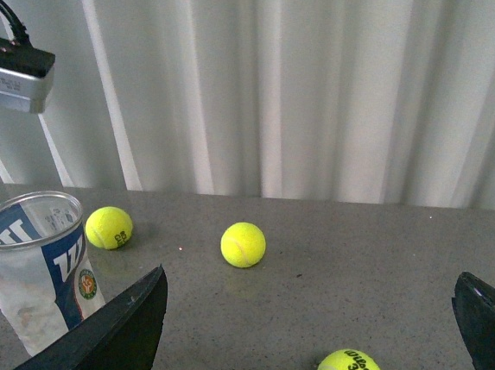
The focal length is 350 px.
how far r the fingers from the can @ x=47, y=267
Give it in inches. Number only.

9.0

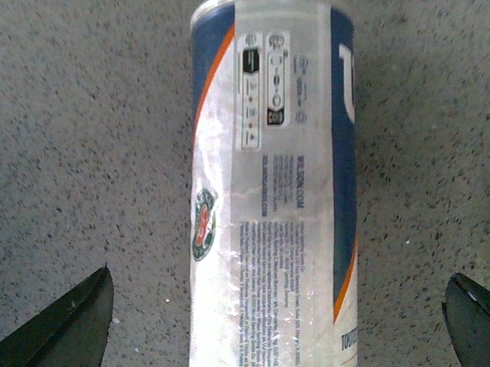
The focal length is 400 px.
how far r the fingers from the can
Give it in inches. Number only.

2.0

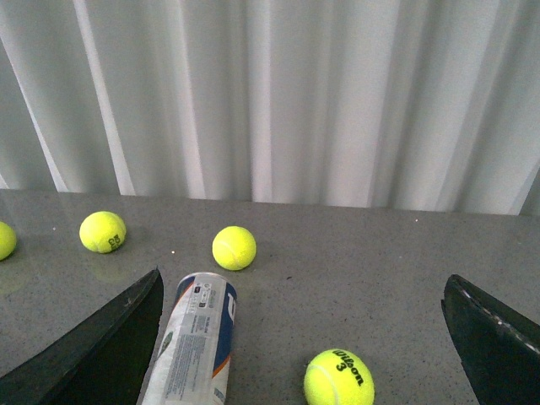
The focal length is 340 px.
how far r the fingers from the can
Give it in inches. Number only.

10.7

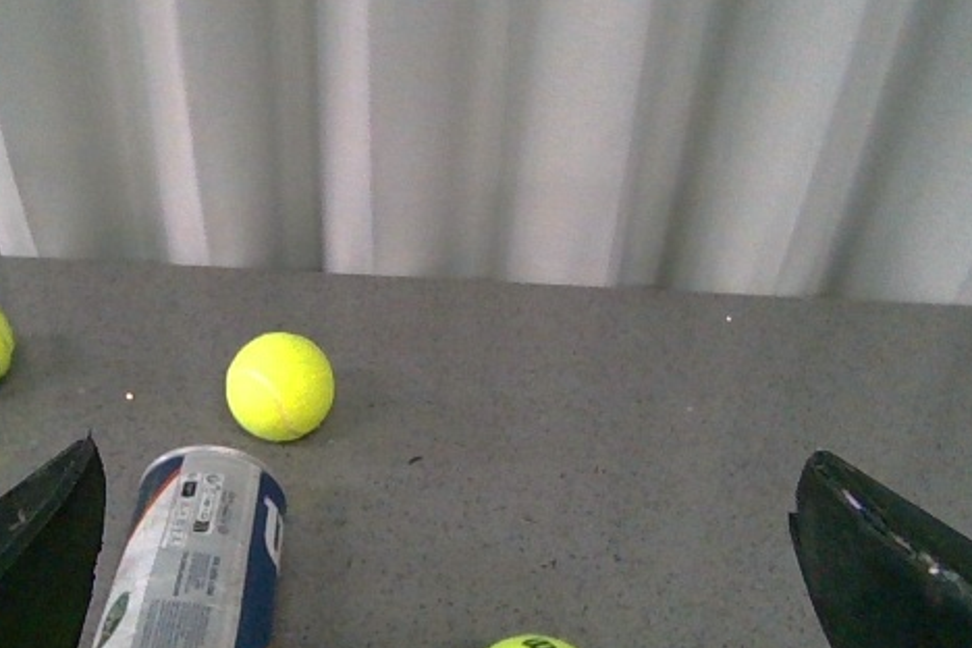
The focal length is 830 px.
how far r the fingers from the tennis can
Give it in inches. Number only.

10.7

